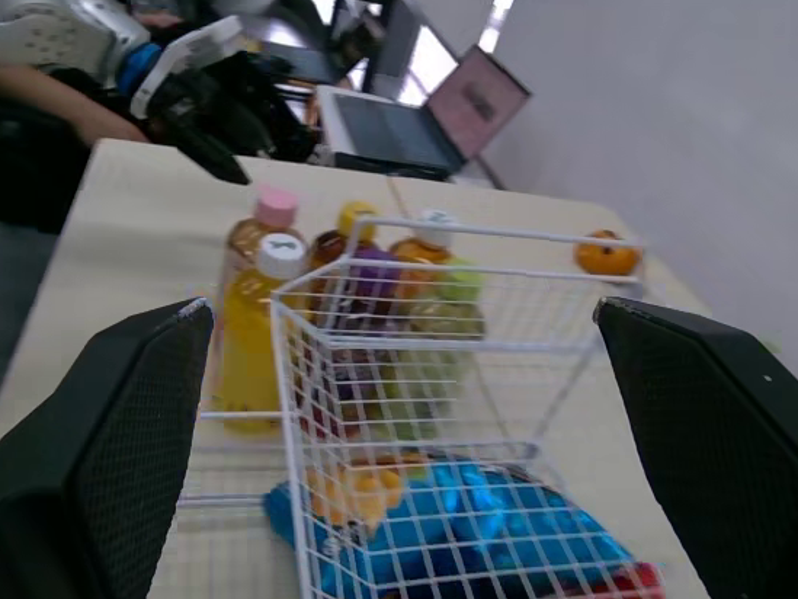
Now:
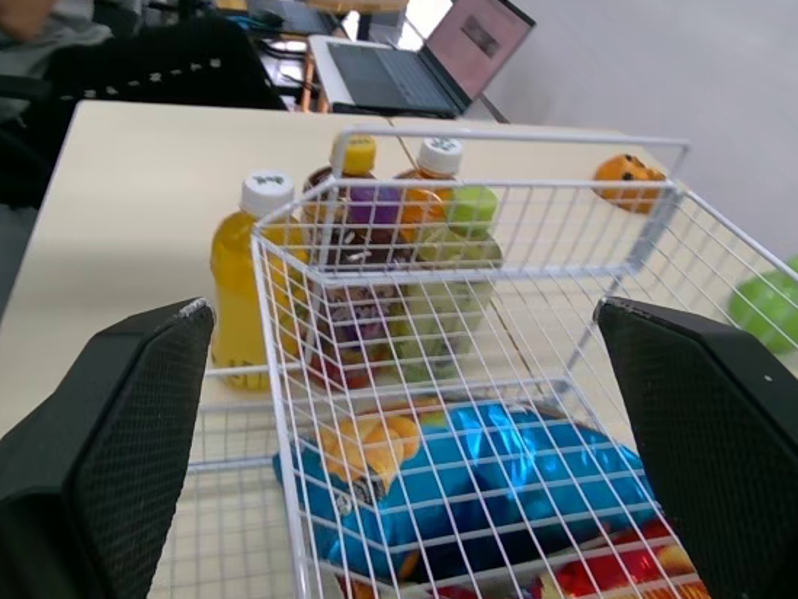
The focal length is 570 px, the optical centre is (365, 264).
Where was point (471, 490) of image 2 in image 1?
[446, 540]
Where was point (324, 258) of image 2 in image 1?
[330, 322]
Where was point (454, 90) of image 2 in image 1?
[452, 149]
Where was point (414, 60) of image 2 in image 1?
[416, 116]
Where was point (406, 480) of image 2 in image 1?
[391, 527]
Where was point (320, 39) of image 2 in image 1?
[327, 90]
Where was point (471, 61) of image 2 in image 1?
[470, 123]
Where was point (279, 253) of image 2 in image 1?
[293, 317]
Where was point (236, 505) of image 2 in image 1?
[226, 540]
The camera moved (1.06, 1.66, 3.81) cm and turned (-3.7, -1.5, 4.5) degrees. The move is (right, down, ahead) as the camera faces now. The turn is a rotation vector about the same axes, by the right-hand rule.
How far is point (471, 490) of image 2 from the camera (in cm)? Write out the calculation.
Match in image 1: (446, 540)
Lens distortion: small
Without the rotation = (446, 540) rotated by (3.7, 1.5, -4.5) degrees = (478, 490)
Disparity in x = 478 − 471 = 7 px, too small to triangulate
Depth by eye ≈ 27.1 cm
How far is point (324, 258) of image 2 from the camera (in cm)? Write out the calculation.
Match in image 1: (330, 322)
Lens distortion: small
Without the rotation = (330, 322) rotated by (3.7, 1.5, -4.5) degrees = (348, 287)
Disparity in y = 287 − 258 = 29 px
Pixels from centre = 287 − 264 = 23 px
Depth = (focal length × move down − pixels from centre × move ahead) / disparity = (570 × 1.66 − 23 × 3.81) / 29 = (946.2 − 87.63) / 29 = 858.57 / 29 = 29.6 cm
